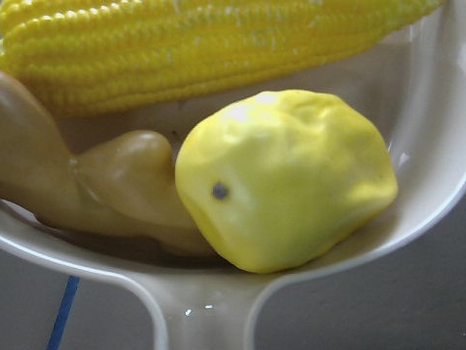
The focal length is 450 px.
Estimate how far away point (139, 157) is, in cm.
17.6
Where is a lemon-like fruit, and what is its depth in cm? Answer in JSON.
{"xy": [284, 171], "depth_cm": 15.6}
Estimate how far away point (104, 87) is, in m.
0.200
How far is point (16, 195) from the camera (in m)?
0.182
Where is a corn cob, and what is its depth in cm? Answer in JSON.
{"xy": [92, 58], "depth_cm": 19.4}
